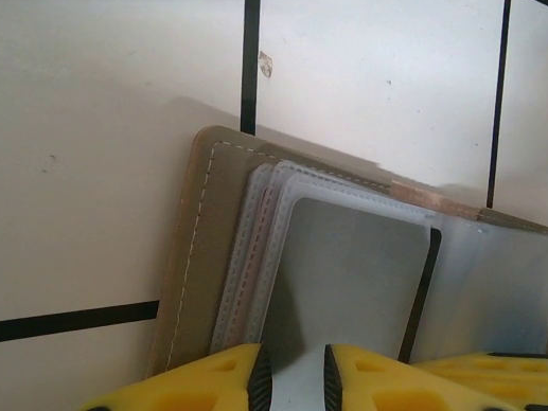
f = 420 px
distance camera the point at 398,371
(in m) 0.075 m
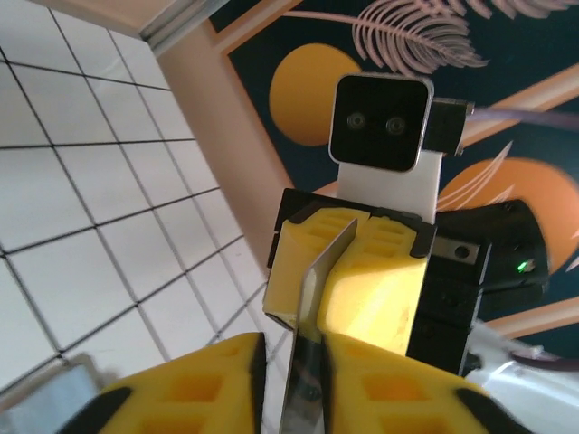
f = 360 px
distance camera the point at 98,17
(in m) 0.553 m
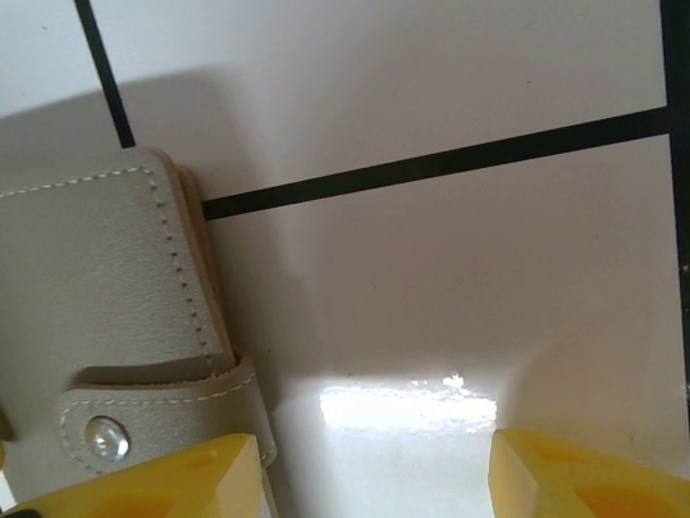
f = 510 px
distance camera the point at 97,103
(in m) 0.106 m
